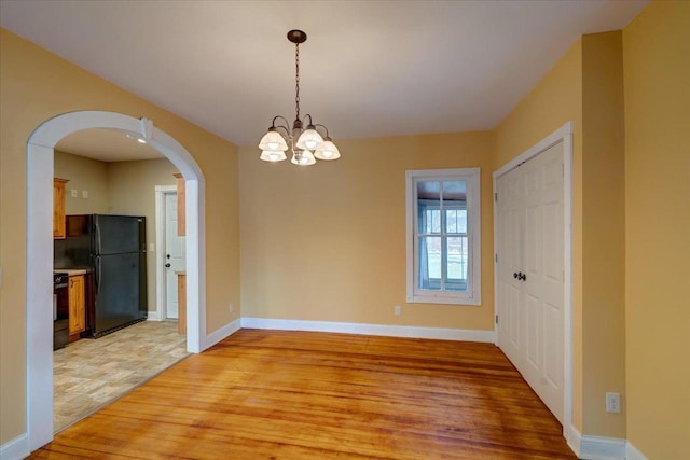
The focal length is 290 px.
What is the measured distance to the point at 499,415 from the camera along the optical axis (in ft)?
7.38

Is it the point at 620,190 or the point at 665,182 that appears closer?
the point at 665,182

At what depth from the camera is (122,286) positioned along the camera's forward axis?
4289 millimetres

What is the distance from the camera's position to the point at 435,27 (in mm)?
1778

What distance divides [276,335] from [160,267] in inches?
92.7

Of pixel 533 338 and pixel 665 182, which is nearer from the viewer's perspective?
pixel 665 182

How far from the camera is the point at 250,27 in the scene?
177 cm

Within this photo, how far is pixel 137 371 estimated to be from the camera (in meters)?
2.98

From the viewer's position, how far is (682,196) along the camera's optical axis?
1421 mm

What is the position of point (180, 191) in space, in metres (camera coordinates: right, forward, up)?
(-2.19, 3.85, 0.52)

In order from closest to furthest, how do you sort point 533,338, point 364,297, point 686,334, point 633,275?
point 686,334 < point 633,275 < point 533,338 < point 364,297

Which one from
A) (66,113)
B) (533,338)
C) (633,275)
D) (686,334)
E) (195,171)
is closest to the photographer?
(686,334)

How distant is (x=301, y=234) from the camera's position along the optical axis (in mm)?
4152

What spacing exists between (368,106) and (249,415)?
2.94 m

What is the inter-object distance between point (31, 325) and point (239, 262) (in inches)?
96.6

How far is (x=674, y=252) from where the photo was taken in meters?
1.47

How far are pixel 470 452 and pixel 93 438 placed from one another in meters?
2.57

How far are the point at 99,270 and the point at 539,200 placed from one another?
530 centimetres

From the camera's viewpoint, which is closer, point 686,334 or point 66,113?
point 686,334

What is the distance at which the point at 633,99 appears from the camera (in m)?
1.73

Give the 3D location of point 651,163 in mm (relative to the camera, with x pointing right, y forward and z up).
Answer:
(1700, 1604, 371)

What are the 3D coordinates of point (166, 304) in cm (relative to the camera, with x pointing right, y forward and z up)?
(-292, 473, -122)

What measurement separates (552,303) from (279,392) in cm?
239
